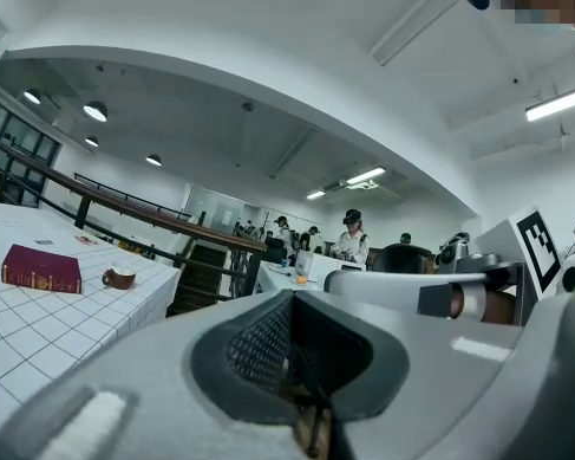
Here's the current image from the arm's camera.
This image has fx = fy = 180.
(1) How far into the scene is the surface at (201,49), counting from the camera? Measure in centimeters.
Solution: Roughly 92.0 cm.
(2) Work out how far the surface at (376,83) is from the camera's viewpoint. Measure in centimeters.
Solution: Roughly 147.5 cm.
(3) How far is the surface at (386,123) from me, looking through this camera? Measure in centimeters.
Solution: Roughly 147.9 cm.
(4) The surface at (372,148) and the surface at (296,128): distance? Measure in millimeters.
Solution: Roughly 2434 mm.
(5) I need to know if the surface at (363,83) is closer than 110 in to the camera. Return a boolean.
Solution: True
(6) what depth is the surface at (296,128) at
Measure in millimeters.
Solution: Roughly 3423 mm.
